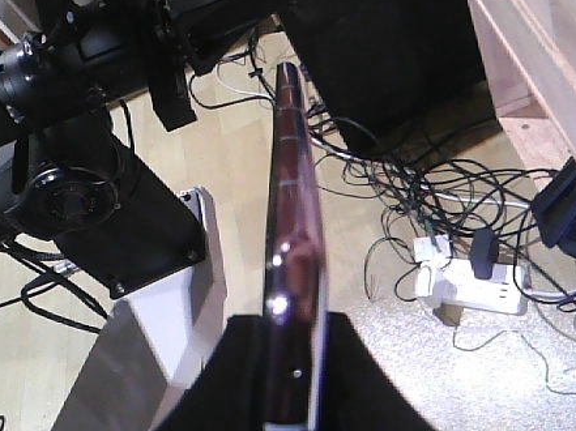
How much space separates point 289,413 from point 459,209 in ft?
4.410

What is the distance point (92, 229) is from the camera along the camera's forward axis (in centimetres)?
46.4

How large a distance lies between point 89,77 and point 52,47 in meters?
0.026

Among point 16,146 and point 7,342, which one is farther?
point 7,342

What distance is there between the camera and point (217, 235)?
0.566 m

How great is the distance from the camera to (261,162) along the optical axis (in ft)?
5.663

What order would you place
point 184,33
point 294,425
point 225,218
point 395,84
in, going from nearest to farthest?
point 294,425
point 184,33
point 395,84
point 225,218

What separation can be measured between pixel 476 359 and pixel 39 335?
1.101 metres

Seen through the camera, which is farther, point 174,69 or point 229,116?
point 229,116

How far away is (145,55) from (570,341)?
1016 millimetres

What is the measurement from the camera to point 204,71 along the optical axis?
0.415 meters

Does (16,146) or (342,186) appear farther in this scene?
(342,186)

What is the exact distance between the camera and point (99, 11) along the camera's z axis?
15.17 inches

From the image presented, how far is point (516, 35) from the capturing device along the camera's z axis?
862 mm

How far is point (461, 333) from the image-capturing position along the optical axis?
1.242m

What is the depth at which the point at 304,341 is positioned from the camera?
90 mm

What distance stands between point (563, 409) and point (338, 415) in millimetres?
1155

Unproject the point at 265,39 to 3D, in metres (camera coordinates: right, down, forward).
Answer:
(-0.068, -0.557, 2.039)

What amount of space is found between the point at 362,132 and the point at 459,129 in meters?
0.222

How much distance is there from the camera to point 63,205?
0.423 m

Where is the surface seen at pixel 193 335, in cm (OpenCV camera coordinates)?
(-7.8, 10.0, 54.1)

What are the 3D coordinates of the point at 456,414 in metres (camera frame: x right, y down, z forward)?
(0.301, 0.355, 1.165)

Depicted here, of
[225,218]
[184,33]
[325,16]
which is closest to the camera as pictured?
[184,33]
